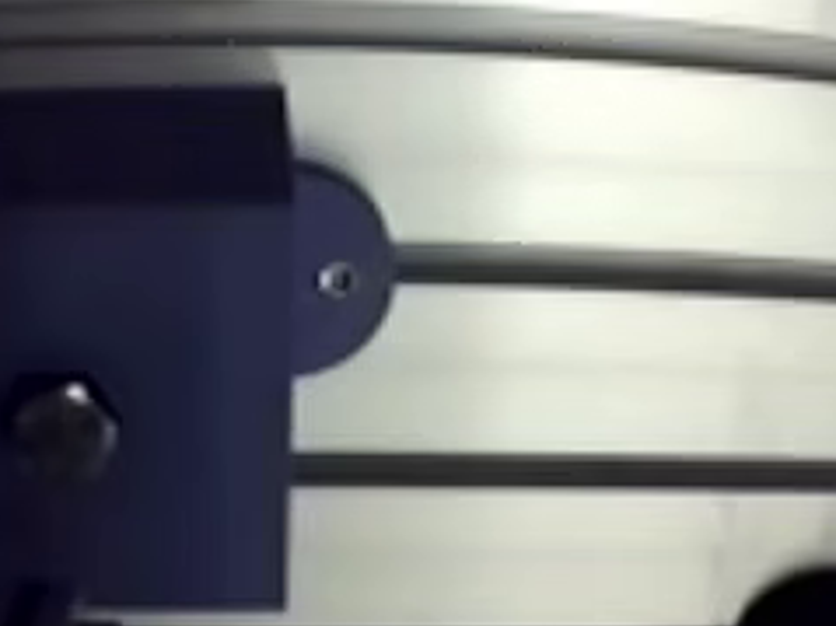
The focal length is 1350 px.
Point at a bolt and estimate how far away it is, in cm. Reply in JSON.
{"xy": [57, 424], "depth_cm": 21.1}
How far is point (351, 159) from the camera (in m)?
0.26
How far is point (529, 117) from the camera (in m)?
0.26
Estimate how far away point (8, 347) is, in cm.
20.6
